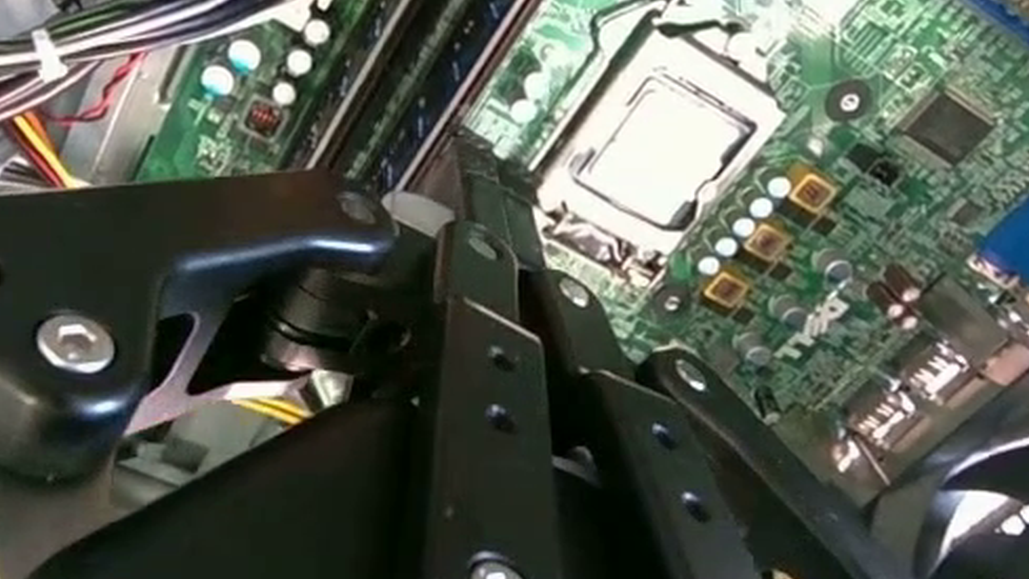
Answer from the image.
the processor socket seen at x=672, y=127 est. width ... 5.4 centimeters
